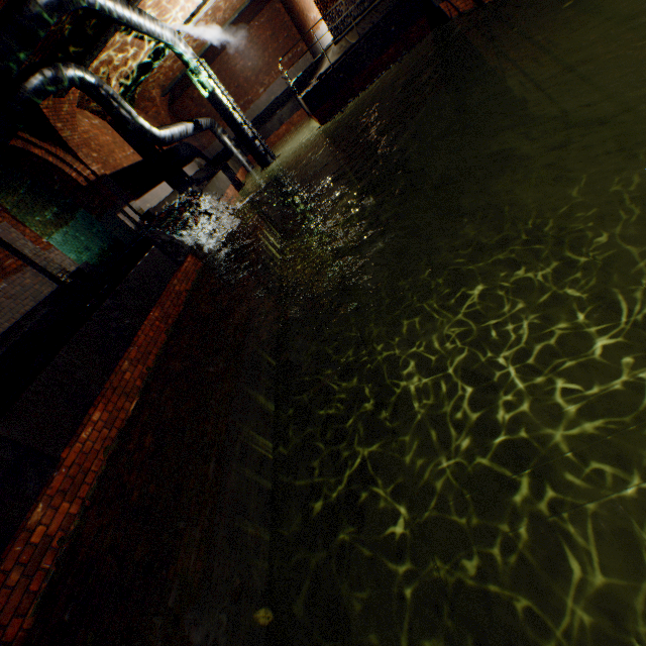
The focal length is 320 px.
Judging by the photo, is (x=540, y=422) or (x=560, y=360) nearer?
(x=540, y=422)

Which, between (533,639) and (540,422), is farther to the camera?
(540,422)

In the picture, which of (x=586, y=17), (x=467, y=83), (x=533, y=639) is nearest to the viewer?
(x=533, y=639)

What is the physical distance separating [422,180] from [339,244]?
414 centimetres

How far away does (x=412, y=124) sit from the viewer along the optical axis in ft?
42.4

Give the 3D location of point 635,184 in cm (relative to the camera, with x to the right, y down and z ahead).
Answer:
(614, -273, 635)

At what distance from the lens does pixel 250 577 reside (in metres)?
4.85

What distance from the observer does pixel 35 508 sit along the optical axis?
3.28 metres

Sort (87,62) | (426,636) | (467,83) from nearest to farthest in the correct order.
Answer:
(426,636) → (87,62) → (467,83)

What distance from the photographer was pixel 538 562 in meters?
4.16

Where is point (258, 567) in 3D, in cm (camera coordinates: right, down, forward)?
(-100, 384, 506)

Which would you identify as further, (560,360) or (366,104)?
(366,104)

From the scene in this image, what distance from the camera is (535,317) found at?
6469mm

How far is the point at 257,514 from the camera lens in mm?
5637

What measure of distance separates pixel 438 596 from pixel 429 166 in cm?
1345

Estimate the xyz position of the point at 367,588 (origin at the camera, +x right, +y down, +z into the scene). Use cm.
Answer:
(67, 394, 479)

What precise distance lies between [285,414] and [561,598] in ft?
18.2

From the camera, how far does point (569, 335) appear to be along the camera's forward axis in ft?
19.1

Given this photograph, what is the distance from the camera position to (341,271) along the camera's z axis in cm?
1260

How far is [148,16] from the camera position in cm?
969

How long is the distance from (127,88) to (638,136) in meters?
17.0

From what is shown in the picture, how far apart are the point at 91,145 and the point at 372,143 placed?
10.5 meters

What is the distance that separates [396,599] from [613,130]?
998 cm
